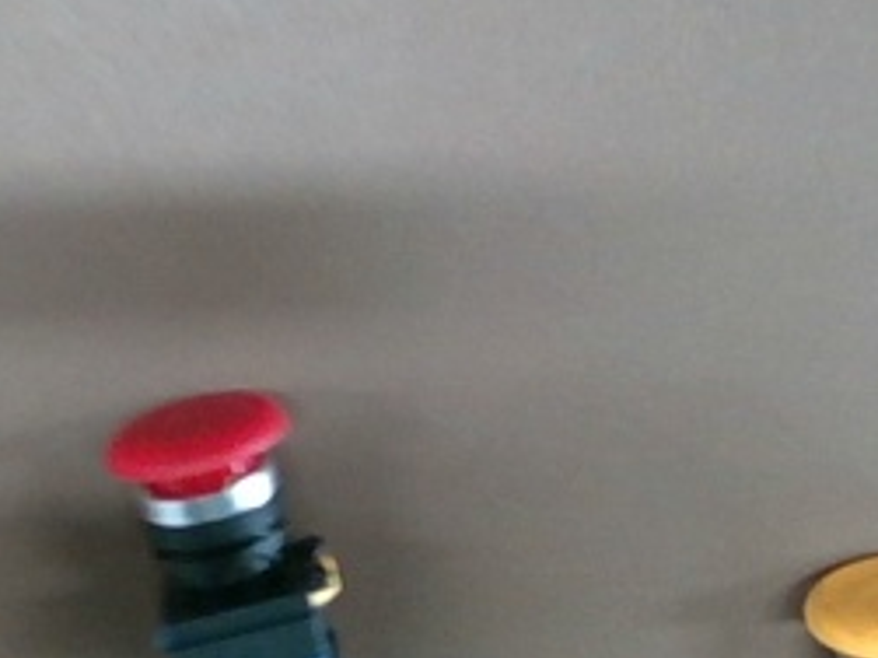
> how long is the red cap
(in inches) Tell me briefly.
1.5 in or so.
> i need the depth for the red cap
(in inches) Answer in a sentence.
That's 11.0 in.
